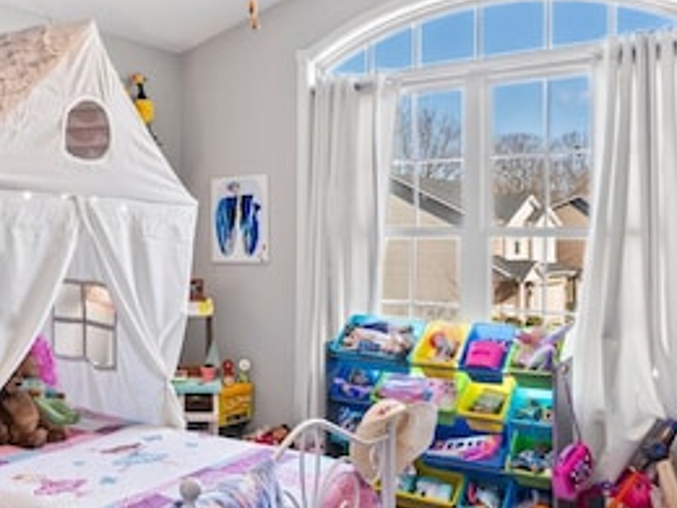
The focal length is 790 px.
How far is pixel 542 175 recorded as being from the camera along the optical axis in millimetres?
4682

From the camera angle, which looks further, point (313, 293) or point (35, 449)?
point (313, 293)

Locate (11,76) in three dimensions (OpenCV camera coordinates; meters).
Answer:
(-1.28, -0.69, 2.88)

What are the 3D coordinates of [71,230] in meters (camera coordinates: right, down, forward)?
(-1.02, -0.09, 2.87)

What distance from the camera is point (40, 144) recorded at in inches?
110

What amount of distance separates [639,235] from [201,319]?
2.74 m

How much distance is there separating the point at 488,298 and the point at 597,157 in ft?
3.24

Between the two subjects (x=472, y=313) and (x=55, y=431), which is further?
(x=472, y=313)

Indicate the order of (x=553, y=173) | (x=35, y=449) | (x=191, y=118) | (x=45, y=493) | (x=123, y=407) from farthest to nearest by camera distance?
(x=191, y=118) > (x=553, y=173) > (x=123, y=407) > (x=35, y=449) > (x=45, y=493)

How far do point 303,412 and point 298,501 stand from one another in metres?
2.41

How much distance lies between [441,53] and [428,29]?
18cm

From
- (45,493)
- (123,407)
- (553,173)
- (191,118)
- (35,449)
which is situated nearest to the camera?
(45,493)

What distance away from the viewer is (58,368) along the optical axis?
12.8ft

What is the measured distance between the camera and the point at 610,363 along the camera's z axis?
4318mm

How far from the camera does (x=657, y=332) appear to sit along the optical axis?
4224mm

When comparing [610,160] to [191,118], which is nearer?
[610,160]

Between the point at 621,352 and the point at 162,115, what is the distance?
319cm

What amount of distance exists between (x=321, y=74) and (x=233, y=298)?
1.61 m

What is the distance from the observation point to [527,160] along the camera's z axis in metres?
4.73

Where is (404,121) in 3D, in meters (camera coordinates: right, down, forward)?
(0.38, -0.83, 5.02)

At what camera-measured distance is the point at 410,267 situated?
5.03m

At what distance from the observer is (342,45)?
200 inches

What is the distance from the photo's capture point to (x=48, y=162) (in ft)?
9.19
